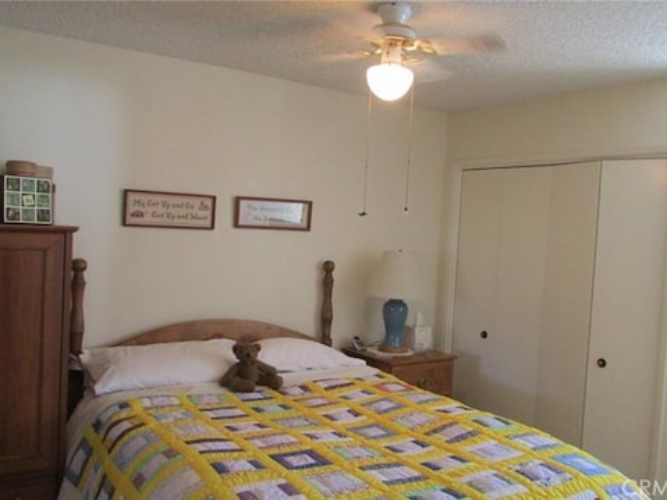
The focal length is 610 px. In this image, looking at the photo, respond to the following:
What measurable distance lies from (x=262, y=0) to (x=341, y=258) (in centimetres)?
194

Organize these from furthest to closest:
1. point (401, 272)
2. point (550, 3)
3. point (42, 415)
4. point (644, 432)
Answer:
point (401, 272) → point (644, 432) → point (42, 415) → point (550, 3)

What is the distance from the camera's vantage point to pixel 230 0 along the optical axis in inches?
94.2

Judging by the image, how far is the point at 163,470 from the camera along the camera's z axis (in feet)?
6.69

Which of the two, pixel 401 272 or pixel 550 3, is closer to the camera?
pixel 550 3

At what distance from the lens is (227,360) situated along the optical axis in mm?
3120

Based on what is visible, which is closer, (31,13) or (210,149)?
(31,13)

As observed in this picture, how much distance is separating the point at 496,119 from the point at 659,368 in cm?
185

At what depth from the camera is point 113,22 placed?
9.08 feet

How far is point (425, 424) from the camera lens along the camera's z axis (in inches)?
101

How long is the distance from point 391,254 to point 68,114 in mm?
1984

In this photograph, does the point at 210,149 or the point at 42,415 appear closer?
the point at 42,415

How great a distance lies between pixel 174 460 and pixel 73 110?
1901mm

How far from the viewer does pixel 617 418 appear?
3316 mm

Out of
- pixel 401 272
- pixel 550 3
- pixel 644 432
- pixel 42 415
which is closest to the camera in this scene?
pixel 550 3

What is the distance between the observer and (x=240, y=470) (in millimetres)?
1975

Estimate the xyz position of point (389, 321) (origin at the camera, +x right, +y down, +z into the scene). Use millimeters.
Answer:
(362, 460, 3930)

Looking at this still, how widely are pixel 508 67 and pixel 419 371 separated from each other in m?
1.88

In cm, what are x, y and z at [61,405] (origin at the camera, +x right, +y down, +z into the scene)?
(-118, 68, 270)

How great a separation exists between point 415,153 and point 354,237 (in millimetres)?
776

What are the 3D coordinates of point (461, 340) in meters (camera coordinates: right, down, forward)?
(0.91, 0.64, 4.27)

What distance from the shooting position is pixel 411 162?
13.9 ft

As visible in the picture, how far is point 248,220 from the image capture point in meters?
3.61
